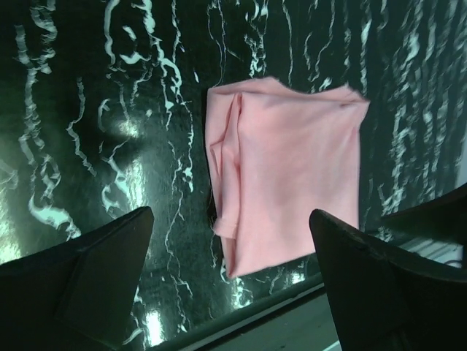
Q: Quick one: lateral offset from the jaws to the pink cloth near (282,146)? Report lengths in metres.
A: Roughly 0.055 metres right.
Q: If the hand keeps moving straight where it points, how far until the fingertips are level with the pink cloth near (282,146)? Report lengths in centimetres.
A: I'd say 15.3 centimetres.
